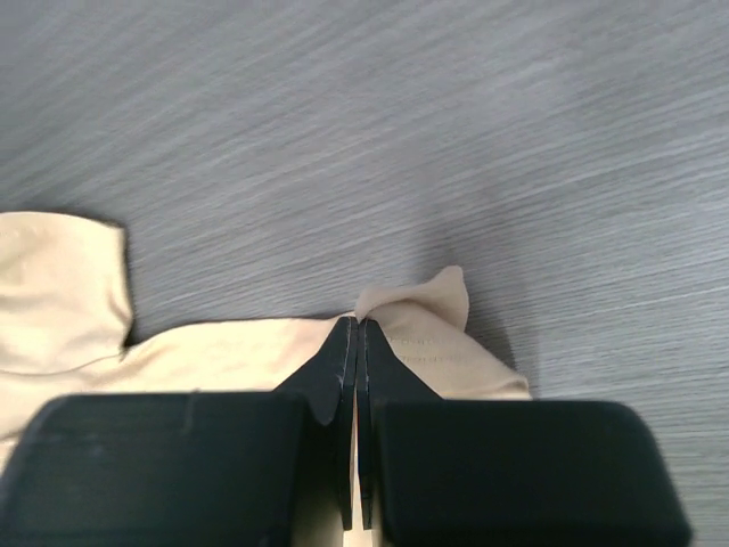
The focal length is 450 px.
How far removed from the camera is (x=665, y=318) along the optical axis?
0.21m

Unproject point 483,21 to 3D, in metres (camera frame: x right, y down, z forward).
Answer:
(0.056, -0.120, 0.210)

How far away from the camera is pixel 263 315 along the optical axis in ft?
0.96

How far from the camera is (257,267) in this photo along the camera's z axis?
28.6 cm

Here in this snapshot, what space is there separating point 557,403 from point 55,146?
1.325 feet

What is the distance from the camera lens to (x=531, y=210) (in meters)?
0.22

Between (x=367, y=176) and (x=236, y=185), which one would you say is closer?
(x=367, y=176)

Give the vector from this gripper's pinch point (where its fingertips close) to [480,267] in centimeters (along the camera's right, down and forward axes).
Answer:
(6.2, -2.1, 8.4)

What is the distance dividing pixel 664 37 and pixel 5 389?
56.3 cm

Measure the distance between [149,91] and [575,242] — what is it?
0.28 meters

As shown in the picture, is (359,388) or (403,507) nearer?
(403,507)

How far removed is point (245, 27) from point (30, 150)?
0.712 ft

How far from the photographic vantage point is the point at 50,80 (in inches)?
12.67

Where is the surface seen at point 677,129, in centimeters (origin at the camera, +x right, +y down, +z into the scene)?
(13.4, -6.2, 19.1)

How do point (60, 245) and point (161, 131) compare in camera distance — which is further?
point (60, 245)

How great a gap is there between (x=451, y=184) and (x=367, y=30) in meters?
0.09

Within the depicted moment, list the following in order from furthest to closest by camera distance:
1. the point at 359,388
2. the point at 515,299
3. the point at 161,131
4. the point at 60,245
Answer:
the point at 60,245
the point at 161,131
the point at 515,299
the point at 359,388

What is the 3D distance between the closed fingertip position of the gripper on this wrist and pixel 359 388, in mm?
63

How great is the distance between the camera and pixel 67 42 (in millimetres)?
309

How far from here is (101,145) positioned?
31.6 centimetres

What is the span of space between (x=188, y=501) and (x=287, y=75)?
0.26 meters

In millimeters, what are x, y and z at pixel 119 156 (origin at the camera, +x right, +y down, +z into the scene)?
(-174, -82, 312)

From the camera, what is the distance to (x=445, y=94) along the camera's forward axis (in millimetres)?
223

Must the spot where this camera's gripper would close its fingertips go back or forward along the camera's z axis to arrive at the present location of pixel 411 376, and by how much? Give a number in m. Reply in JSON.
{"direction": "back", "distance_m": 0.057}

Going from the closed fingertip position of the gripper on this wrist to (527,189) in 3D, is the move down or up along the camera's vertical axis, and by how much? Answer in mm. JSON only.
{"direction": "up", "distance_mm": 59}

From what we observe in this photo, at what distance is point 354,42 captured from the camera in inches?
9.24

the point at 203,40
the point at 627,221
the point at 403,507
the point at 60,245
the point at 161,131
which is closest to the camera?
the point at 403,507
